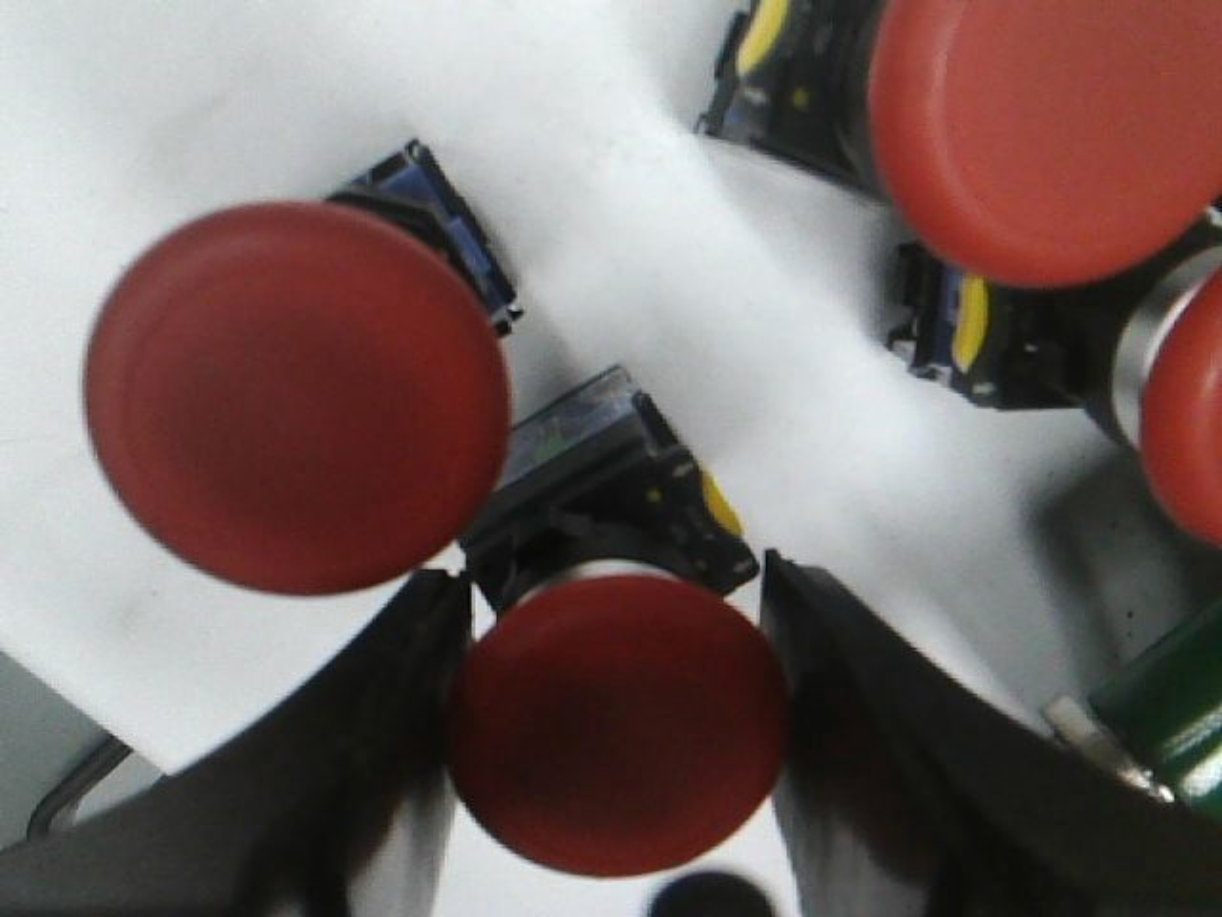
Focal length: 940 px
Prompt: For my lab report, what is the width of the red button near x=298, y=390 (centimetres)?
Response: 3.8 centimetres

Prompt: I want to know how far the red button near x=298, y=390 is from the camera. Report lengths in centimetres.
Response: 8.7 centimetres

